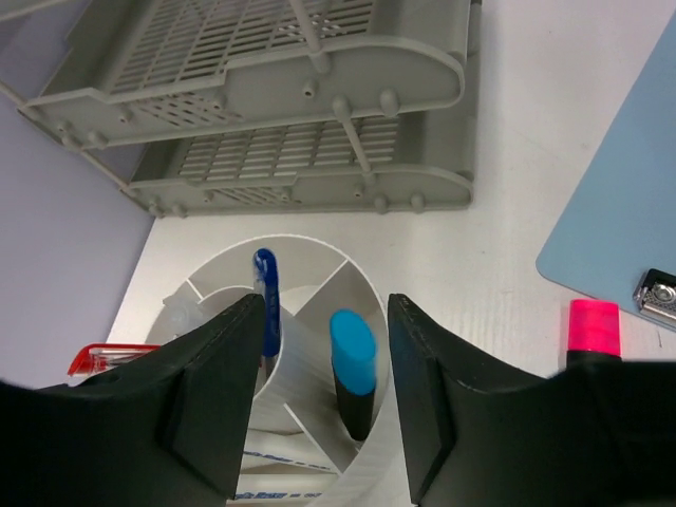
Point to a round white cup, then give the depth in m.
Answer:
(317, 245), 0.233 m

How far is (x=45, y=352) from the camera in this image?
0.324 meters

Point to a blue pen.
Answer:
[266, 285]

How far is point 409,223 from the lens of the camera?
32.7 centimetres

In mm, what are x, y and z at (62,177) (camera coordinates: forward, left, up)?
(341, 233, 68)

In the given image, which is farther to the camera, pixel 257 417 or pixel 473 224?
pixel 473 224

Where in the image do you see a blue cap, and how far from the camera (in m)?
(352, 354), 0.158 m

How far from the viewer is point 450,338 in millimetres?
100

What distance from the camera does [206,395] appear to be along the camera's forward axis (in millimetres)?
88

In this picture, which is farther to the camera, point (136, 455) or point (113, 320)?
point (113, 320)

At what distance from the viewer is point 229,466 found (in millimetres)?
105

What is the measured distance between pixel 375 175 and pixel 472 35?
19.2cm

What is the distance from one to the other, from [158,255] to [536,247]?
0.335m

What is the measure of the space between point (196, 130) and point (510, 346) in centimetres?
25.8

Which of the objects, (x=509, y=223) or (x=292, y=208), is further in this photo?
(x=292, y=208)

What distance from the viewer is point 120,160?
1.240ft

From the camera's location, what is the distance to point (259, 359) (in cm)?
14.1

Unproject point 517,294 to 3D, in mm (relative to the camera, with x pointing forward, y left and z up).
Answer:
(275, -118, -23)

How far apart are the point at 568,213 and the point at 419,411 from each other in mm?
253

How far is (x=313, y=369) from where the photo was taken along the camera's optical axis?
20.4 cm
